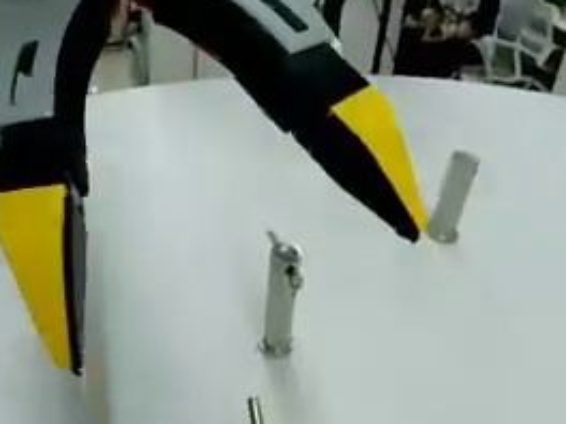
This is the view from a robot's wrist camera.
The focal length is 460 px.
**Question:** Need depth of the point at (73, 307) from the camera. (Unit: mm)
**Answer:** 96 millimeters

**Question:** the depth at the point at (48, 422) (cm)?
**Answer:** 17.5 centimeters

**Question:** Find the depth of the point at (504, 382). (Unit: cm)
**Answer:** 21.7 centimeters

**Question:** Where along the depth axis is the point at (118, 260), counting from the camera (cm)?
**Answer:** 27.2 centimeters

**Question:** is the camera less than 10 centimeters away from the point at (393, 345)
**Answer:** no

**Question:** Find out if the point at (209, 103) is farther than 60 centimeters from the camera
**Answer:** no

